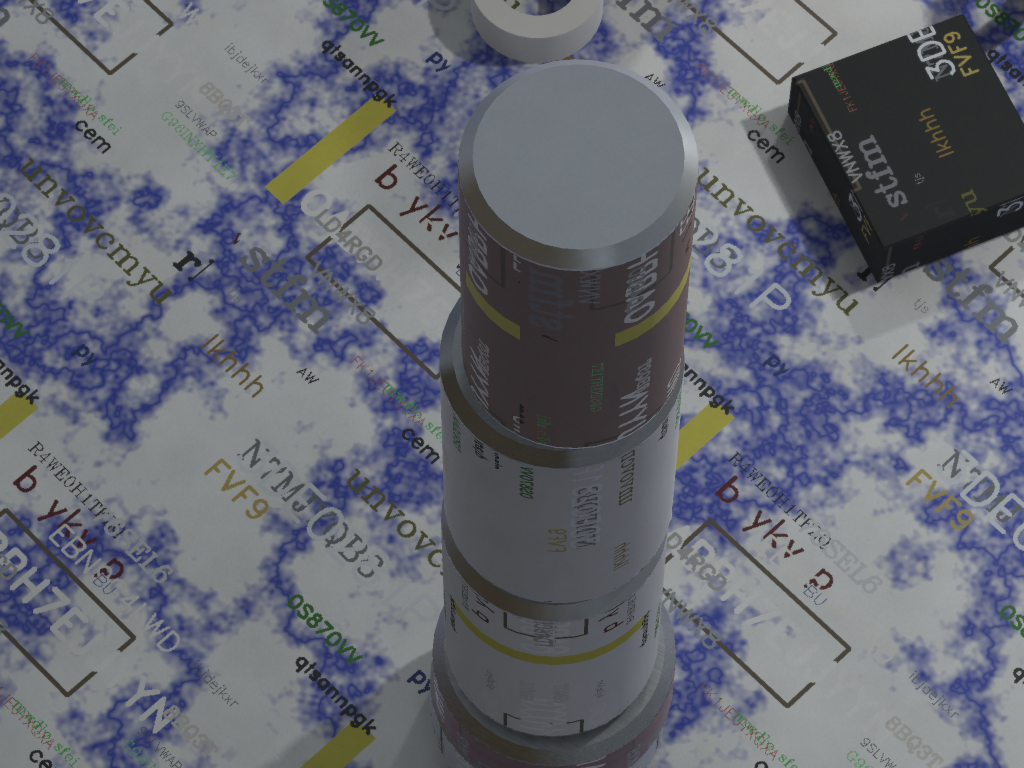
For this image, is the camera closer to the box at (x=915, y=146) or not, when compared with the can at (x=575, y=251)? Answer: No
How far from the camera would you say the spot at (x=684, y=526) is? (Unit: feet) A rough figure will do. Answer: Around 5 ft
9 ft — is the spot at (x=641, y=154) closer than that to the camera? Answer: Yes
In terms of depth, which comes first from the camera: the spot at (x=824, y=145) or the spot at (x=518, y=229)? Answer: The spot at (x=518, y=229)
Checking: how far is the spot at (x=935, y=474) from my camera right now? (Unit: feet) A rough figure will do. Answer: Around 5 ft
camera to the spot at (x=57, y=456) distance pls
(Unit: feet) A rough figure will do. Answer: Around 5 ft
